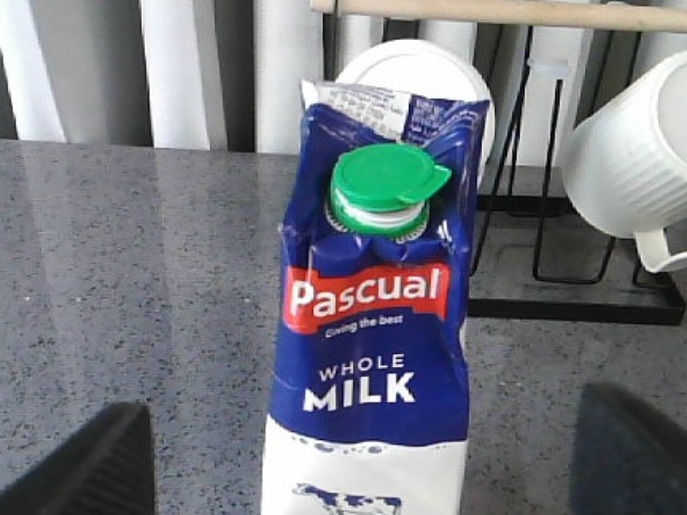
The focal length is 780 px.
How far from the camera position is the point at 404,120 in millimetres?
257

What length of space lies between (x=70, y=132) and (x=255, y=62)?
0.508ft

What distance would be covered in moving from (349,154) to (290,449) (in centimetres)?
9.9

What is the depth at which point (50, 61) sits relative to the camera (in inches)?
23.08

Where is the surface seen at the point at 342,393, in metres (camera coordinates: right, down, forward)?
(0.000, 0.042, 0.242)

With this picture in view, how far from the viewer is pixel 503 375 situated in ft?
1.412

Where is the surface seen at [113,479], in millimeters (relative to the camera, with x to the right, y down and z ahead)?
(-27, 26, 94)

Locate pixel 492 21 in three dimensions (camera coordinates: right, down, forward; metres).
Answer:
(0.082, -0.130, 0.425)

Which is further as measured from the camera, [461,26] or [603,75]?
[603,75]

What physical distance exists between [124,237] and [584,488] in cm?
45.9

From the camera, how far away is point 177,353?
0.436 meters

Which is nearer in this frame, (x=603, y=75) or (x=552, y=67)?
(x=552, y=67)

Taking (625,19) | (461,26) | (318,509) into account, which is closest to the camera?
(318,509)

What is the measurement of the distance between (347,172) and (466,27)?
1.212ft

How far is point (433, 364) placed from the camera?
24.2 cm

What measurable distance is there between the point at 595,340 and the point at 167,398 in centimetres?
24.5

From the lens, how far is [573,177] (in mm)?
450

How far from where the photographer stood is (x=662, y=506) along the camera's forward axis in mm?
84

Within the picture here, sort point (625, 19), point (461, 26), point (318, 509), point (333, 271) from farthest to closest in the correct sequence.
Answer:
point (461, 26) > point (625, 19) > point (318, 509) > point (333, 271)

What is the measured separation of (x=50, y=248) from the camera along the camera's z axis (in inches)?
20.22

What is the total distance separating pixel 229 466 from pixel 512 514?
5.28 inches

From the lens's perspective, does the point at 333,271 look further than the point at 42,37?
No

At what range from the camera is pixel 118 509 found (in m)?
0.095
